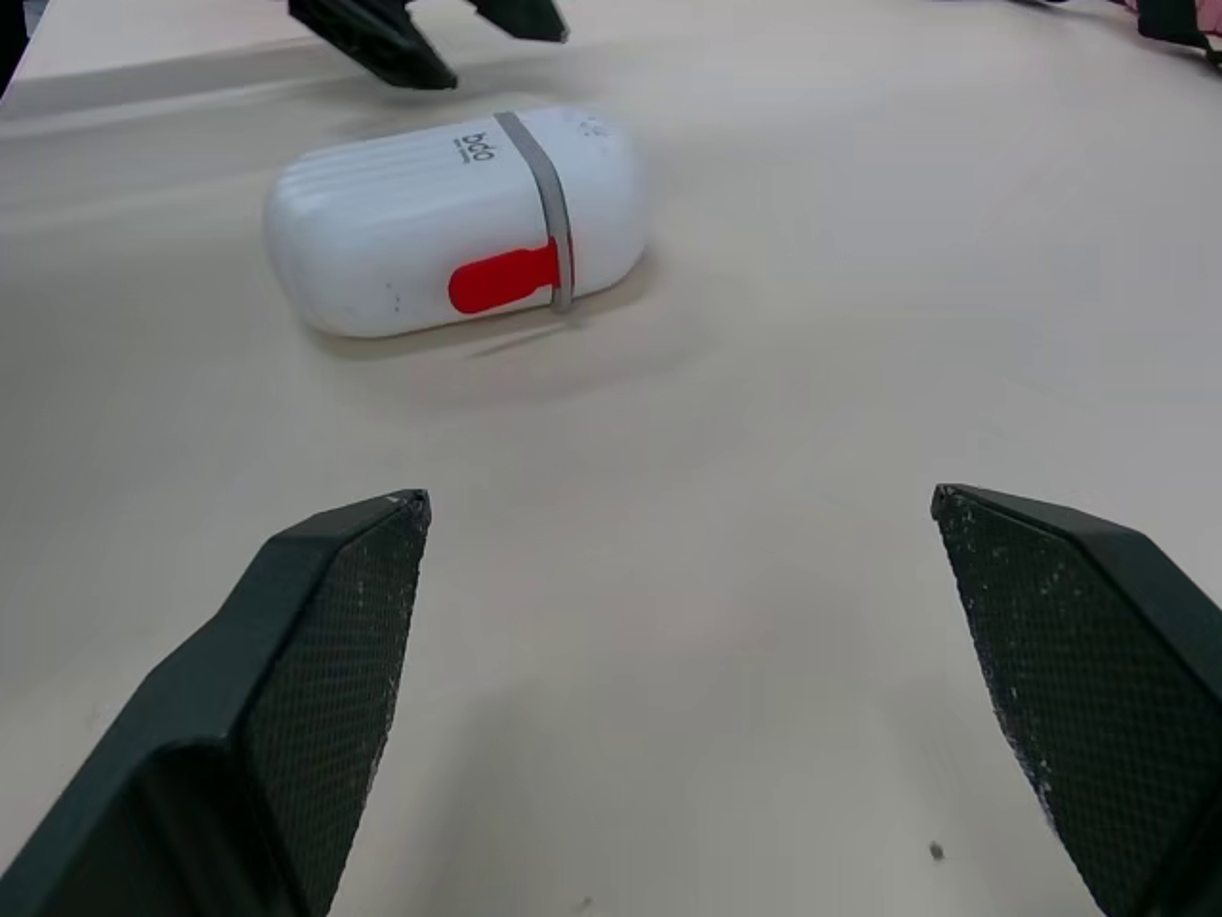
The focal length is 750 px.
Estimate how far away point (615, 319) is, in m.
0.228
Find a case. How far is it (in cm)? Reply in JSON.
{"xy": [459, 222], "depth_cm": 19.9}
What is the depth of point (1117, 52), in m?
0.374
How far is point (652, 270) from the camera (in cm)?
24.5
